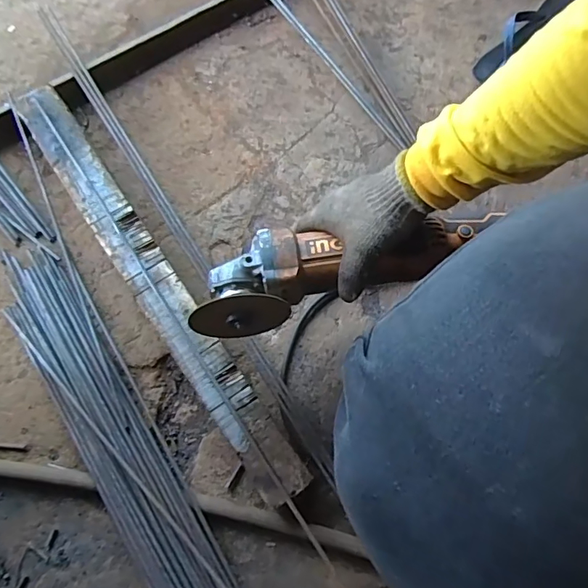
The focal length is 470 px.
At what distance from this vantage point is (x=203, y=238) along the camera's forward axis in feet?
2.10

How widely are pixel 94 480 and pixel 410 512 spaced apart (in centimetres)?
48.5

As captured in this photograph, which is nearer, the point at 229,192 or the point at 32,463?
the point at 32,463

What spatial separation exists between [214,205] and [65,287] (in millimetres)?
223

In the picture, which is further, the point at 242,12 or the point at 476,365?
the point at 242,12

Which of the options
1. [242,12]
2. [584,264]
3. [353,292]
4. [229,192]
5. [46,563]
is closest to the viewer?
[584,264]

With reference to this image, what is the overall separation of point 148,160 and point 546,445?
64.5cm

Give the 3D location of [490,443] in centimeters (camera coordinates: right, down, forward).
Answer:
(6.1, 4.6, 14.6)

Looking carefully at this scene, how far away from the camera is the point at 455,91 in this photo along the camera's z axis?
27.36 inches

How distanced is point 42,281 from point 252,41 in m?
0.47

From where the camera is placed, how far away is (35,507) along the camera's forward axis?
0.55 metres

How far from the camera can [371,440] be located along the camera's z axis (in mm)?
184

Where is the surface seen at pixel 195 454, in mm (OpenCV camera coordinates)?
(-119, 193, 568)

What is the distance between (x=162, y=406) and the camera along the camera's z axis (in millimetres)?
586

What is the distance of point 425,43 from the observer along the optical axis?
717mm

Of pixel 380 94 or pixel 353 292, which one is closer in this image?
pixel 353 292

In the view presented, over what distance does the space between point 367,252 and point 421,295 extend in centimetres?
21.6

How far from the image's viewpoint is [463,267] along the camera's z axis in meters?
0.22

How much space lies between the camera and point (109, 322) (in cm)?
61.1

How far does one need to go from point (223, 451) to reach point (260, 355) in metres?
0.12

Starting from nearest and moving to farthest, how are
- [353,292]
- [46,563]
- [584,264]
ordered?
1. [584,264]
2. [353,292]
3. [46,563]

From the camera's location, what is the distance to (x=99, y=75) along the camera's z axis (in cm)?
68.2

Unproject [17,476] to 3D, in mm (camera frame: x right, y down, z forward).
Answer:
(-321, 212, 547)
